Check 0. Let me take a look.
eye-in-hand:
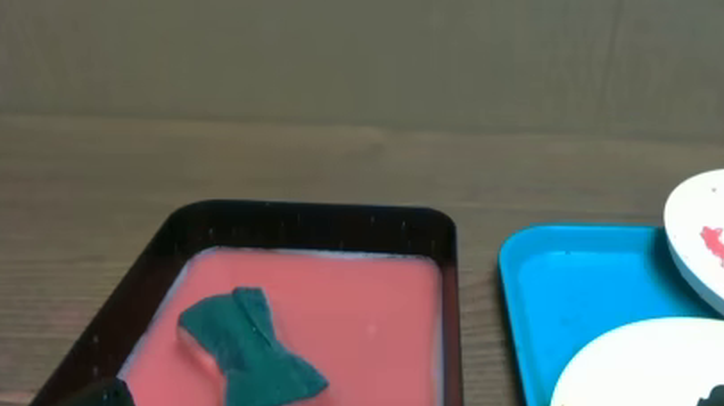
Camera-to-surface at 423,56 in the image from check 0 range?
569 mm
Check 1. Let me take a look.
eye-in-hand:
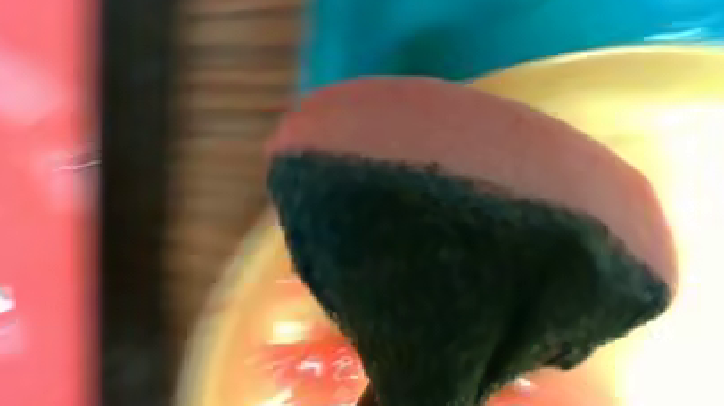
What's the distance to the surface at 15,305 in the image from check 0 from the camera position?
376 mm
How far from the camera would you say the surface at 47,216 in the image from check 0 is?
467 mm
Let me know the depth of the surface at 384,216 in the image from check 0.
389 mm
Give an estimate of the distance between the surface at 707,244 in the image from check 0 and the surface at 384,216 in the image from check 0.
222 mm
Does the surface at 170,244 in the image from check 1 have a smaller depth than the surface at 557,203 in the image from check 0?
Yes
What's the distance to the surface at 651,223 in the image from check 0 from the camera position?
433 mm
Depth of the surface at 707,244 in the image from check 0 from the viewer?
375 mm
